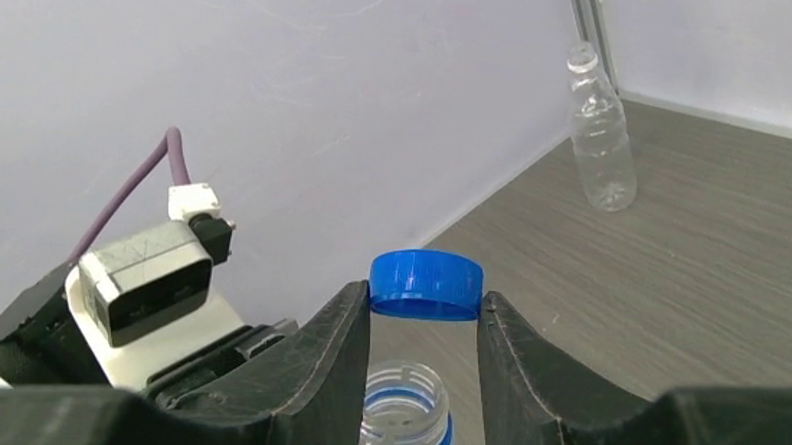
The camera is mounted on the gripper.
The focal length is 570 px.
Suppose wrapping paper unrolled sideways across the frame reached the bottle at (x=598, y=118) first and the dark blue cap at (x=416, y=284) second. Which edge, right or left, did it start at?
Right
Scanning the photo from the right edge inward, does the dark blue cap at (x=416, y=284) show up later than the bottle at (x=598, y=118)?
Yes
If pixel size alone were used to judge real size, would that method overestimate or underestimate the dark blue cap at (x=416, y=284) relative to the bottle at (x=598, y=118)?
Overestimate
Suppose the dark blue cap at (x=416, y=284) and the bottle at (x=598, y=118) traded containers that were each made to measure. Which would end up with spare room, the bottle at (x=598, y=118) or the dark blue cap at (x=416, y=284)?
The dark blue cap
